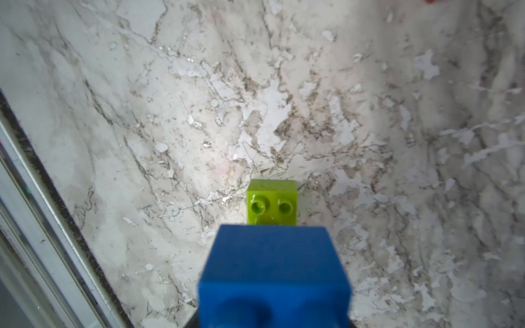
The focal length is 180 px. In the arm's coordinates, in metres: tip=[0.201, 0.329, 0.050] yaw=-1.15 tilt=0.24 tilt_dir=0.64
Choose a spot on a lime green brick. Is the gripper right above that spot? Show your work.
Lime green brick: pixel (272, 203)
Spot straight below the gripper: (268, 221)
Gap right in the image: about 0.003 m
Gap up in the image: about 0.024 m
Image right, in the arm's axes = (cos(yaw), sin(yaw)) = (cos(-1.15), sin(-1.15)) = (0.408, -0.913)
Image up, in the arm's axes = (-sin(yaw), cos(yaw)) = (0.913, 0.408)
Move = gap right * image right + gap up * image up = 0.003 * (0.408, -0.913) + 0.024 * (0.913, 0.408) = (0.023, 0.007) m
New position = tip + move = (0.201, 0.329) + (0.023, 0.007) = (0.224, 0.336) m
Distance to move = sqrt(0.023^2 + 0.007^2) = 0.024 m
Lined up (within 0.02 m)? 0.024 >= 0.02, so no
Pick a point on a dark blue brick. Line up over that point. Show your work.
Dark blue brick: pixel (274, 272)
Spot straight below the gripper: (268, 221)
Gap right in the image: about 0.005 m
Gap up in the image: about 0.025 m (as if seen from straight overhead; perspective puts the point's pixel below the landing spot)
Image right, in the arm's axes = (cos(yaw), sin(yaw)) = (cos(-1.15), sin(-1.15)) = (0.408, -0.913)
Image up, in the arm's axes = (-sin(yaw), cos(yaw)) = (0.913, 0.408)
Move = gap right * image right + gap up * image up = 0.005 * (0.408, -0.913) + 0.025 * (0.913, 0.408) = (0.025, 0.006) m
New position = tip + move = (0.201, 0.329) + (0.025, 0.006) = (0.226, 0.335) m
Distance to move = sqrt(0.025^2 + 0.006^2) = 0.026 m
Lined up before moving (within 0.02 m)? 0.026 >= 0.02, so no
